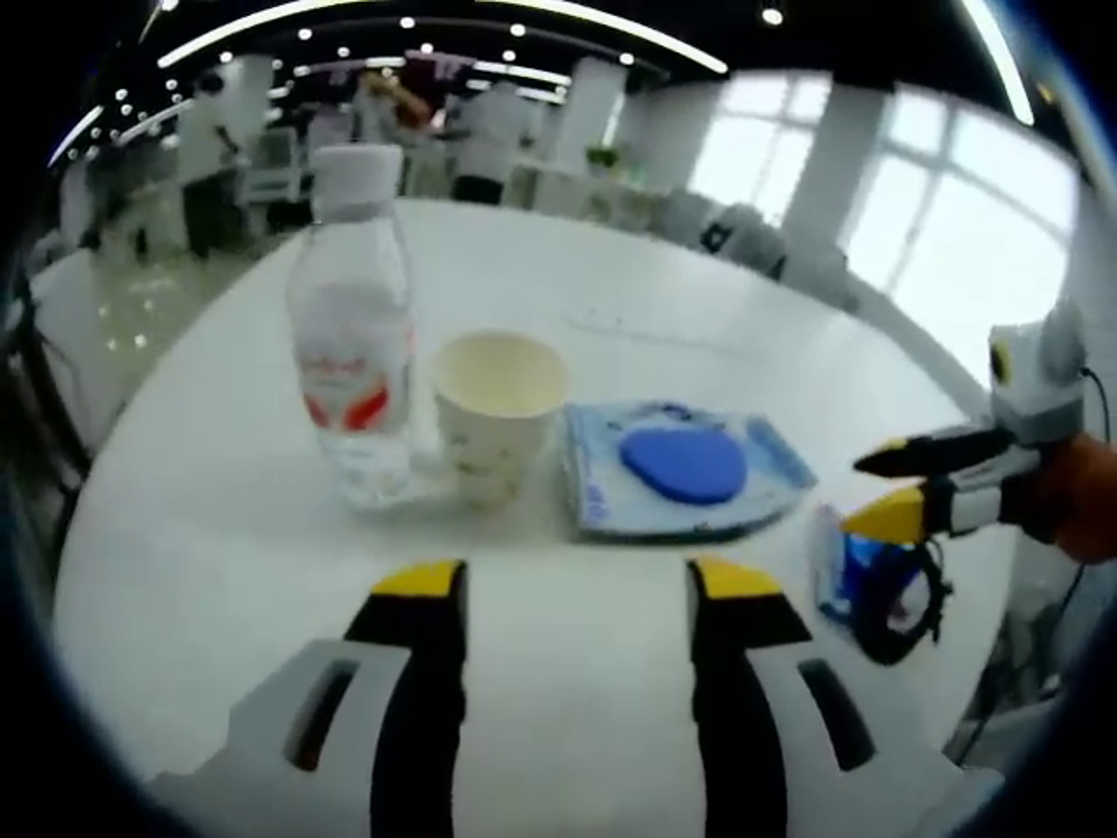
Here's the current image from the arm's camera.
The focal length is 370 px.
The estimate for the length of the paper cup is 9.5 centimetres.
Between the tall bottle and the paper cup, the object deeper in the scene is the paper cup.
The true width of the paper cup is 5.1 centimetres.
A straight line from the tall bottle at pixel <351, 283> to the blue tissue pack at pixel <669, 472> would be 21.8 centimetres long.
